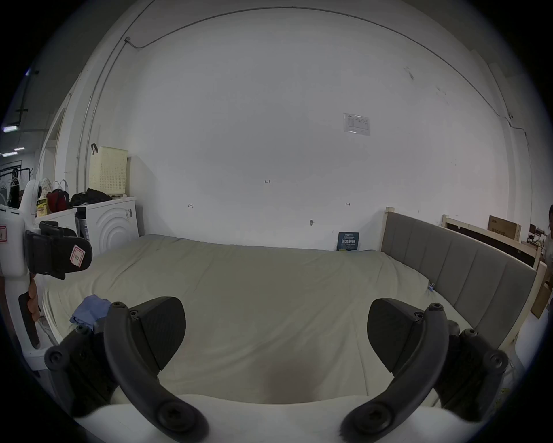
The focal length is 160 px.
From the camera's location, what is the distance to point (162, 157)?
1161 mm

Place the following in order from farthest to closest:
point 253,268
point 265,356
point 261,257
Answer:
point 261,257
point 253,268
point 265,356

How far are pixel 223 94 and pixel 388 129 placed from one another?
1.382m

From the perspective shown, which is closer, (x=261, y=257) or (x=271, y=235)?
(x=261, y=257)

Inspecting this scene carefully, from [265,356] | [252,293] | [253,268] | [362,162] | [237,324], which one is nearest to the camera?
[265,356]

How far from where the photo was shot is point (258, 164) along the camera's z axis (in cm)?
113.7

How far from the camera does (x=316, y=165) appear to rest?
43.91 inches

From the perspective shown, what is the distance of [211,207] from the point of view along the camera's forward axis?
1.218 metres

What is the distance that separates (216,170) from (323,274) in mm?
1029

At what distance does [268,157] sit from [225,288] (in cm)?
90.8

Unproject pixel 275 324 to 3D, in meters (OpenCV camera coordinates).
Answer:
(-0.004, 0.326, 0.452)

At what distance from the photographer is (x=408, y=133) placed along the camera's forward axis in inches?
38.02

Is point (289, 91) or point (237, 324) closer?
point (237, 324)

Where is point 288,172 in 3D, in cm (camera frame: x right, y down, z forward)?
(8.6, -35.1, 113.6)

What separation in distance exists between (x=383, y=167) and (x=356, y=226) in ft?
1.726

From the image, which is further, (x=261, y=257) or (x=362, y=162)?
(x=362, y=162)

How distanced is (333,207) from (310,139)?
528mm

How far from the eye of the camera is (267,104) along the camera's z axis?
1042 mm

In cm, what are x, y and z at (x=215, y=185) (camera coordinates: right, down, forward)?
(-47.5, -27.7, 118.3)

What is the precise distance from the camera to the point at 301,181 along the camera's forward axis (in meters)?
1.143

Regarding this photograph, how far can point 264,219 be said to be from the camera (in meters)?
1.209

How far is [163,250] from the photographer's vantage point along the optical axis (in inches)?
35.43

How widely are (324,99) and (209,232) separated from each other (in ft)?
4.581
